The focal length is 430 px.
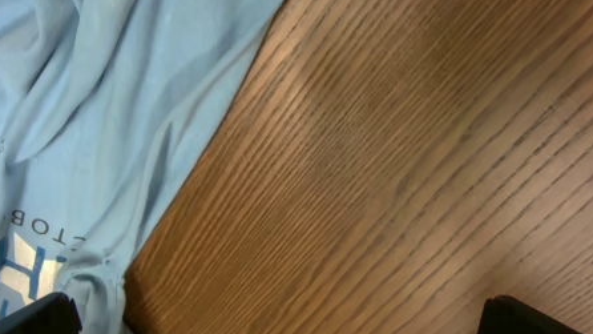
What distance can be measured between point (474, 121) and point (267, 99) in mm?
112

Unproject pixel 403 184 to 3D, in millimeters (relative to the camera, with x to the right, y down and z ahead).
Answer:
(61, 10, 250)

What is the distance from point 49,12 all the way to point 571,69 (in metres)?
0.273

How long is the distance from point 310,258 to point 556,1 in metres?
0.192

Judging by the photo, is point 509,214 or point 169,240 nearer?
point 509,214

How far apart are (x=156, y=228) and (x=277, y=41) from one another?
15.2cm

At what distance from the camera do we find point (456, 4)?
211 millimetres

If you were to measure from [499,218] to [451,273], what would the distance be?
0.147 feet

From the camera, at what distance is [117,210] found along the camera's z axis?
281 millimetres

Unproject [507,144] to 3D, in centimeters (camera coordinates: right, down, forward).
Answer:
(11.1, -1.2, 23.2)

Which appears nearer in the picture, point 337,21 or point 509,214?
point 337,21

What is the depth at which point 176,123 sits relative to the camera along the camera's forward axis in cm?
25.4

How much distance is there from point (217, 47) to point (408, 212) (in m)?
0.145

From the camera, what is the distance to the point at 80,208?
0.297 metres

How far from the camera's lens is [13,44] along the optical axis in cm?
24.0

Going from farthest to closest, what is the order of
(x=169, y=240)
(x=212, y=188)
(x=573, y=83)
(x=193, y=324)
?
(x=193, y=324)
(x=169, y=240)
(x=212, y=188)
(x=573, y=83)

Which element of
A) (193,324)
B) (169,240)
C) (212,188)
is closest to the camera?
(212,188)

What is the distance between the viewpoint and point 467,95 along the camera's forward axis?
0.226 meters

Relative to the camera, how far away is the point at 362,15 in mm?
220

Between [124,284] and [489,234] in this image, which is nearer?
[489,234]

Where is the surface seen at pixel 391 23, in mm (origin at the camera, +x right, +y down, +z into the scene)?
(48, -73, 219)

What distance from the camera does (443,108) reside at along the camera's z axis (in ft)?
0.757

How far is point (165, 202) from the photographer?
10.89 inches
